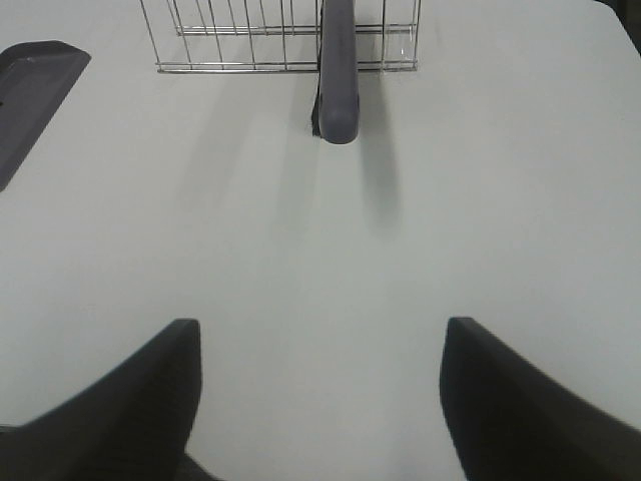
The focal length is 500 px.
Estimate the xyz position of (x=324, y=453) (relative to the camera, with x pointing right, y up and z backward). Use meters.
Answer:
(0.002, -0.147, -0.323)

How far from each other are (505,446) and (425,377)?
276 mm

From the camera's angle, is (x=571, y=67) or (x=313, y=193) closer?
(x=313, y=193)

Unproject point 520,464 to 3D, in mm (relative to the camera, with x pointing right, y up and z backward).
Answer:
(32, -39, -81)

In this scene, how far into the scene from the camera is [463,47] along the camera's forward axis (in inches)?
23.65

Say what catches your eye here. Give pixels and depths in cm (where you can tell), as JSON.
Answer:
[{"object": "brush handle", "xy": [338, 70], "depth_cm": 35.8}, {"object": "wire rack", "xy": [281, 41]}]

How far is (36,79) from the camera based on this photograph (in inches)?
22.97

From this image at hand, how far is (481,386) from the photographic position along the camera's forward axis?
97 mm

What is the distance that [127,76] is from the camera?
586 mm

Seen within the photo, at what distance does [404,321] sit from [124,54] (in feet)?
1.551

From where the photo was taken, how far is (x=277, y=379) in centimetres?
35.4

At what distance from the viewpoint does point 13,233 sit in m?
0.444

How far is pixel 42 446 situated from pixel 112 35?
2.210ft

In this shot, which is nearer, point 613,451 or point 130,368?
point 613,451

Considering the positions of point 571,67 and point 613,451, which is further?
point 571,67

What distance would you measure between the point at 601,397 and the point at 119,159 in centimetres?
45.6

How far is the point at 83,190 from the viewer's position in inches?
18.68

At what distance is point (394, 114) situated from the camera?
529 mm
